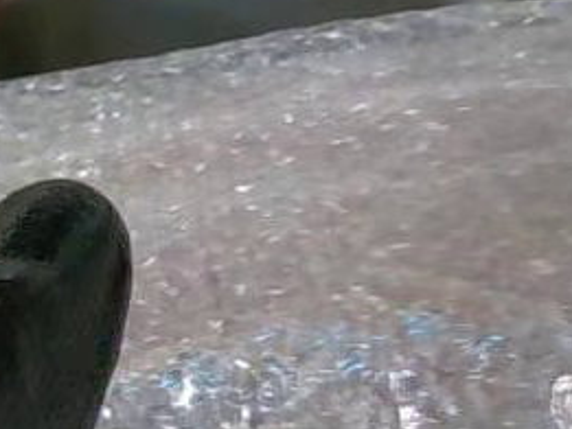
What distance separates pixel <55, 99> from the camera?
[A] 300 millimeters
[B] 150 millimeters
A

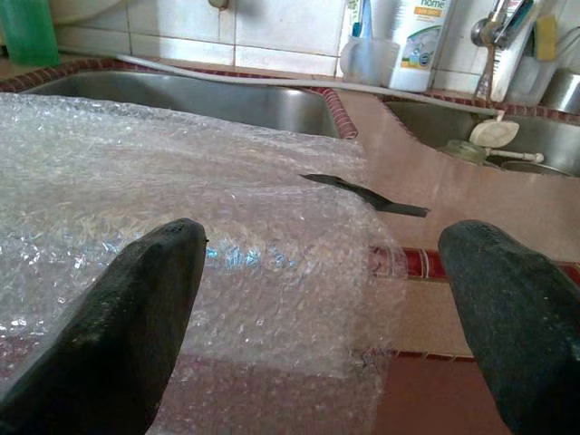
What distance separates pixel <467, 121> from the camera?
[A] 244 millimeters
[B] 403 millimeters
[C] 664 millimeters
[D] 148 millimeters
C

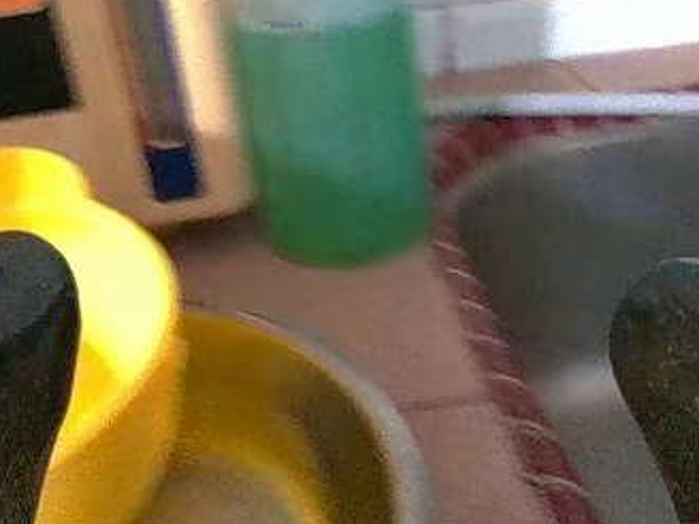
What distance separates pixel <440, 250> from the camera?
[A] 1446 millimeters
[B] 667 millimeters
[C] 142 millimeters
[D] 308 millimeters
D

